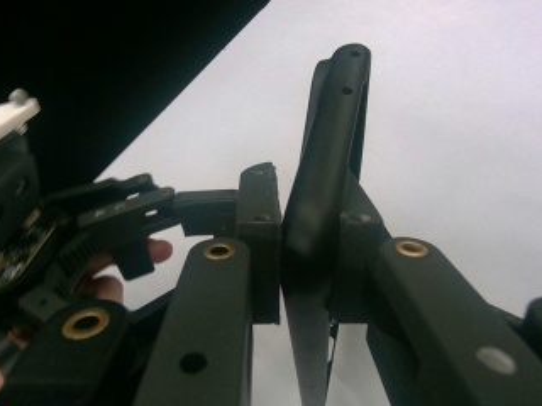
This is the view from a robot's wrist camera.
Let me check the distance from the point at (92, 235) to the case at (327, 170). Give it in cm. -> 13.1
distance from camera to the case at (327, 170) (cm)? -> 8.9
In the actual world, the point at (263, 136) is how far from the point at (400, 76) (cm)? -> 14.1
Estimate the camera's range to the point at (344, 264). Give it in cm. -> 8.1
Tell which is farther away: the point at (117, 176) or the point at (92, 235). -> point at (117, 176)
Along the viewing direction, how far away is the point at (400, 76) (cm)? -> 33.3
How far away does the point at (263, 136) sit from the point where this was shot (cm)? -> 37.9
